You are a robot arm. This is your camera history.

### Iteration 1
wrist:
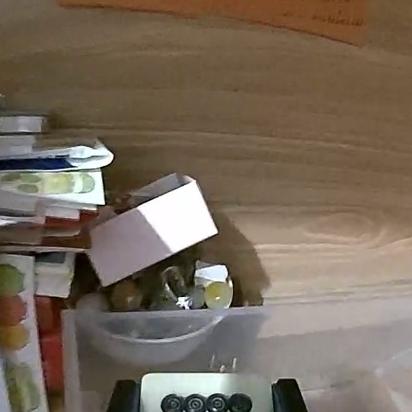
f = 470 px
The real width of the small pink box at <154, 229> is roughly 4 cm.
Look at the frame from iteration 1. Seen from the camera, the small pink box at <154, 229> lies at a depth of 25 cm.

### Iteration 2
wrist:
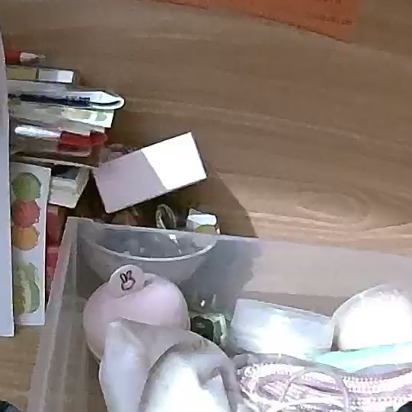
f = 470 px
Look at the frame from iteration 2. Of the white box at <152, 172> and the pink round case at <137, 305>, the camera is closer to the pink round case.
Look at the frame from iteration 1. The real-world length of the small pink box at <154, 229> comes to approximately 7 cm.
